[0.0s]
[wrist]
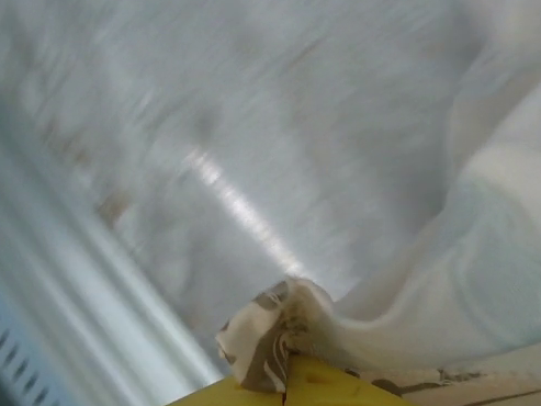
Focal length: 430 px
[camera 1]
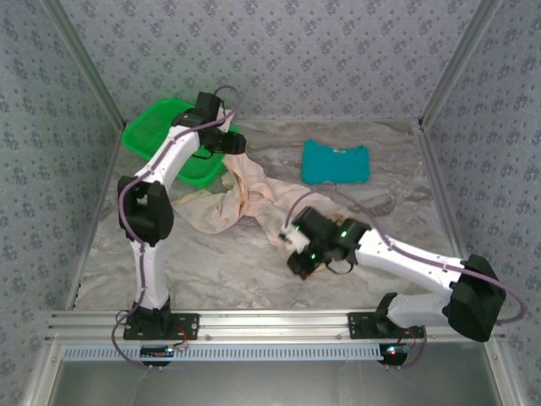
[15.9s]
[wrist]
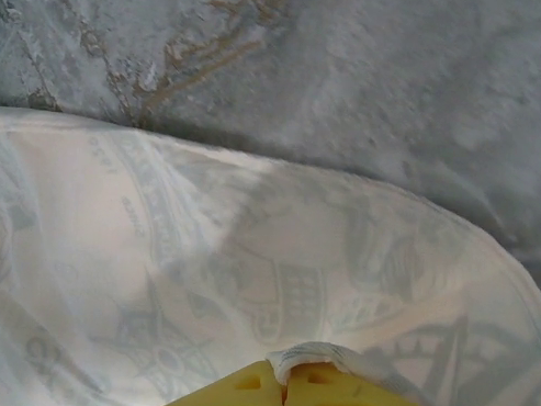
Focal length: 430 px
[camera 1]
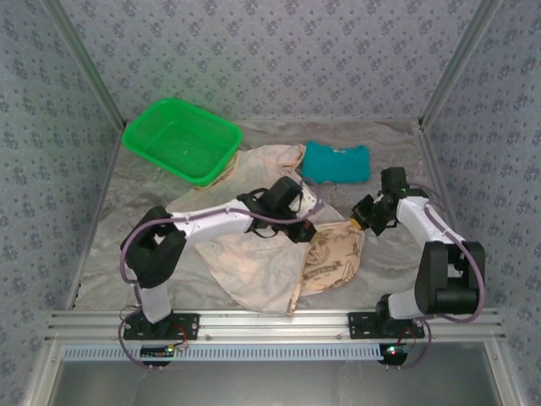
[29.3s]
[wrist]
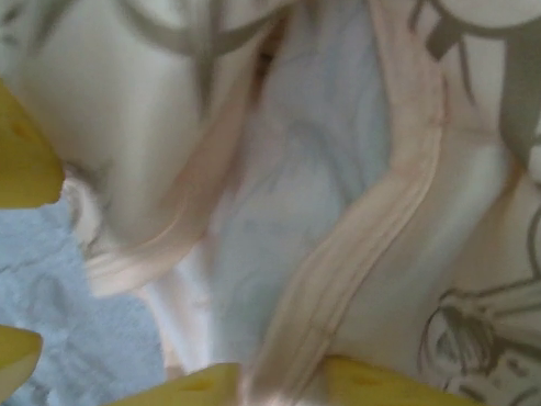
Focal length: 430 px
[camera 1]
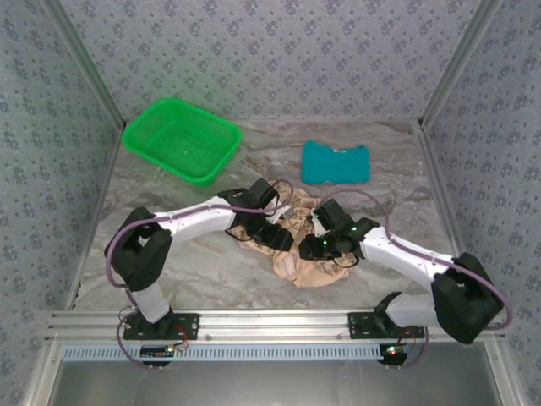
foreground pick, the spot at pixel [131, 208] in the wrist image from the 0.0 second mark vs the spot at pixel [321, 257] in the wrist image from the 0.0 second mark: spot at pixel [321, 257] in the wrist image from the 0.0 second mark
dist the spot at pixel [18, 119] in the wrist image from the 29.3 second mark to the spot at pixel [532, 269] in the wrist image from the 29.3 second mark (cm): 11.3
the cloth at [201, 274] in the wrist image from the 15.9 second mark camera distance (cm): 18.8
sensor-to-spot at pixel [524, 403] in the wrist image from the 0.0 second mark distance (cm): 10.0
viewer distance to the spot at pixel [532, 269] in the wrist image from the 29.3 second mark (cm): 6.7
